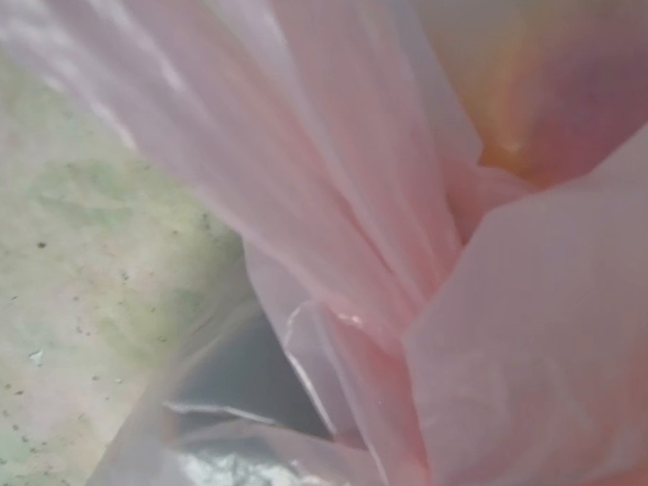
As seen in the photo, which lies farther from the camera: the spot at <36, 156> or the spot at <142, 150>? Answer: the spot at <36, 156>
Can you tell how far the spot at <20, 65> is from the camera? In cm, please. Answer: around 16.7 centimetres
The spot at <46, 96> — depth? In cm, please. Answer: around 17.0 centimetres
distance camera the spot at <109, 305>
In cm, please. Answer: around 19.0 centimetres
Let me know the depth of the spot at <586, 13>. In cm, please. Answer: around 10.6 centimetres
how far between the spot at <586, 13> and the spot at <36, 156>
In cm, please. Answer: around 17.0 centimetres
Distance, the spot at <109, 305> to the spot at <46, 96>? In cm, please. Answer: around 6.5 centimetres
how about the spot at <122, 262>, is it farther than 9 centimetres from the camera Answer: yes
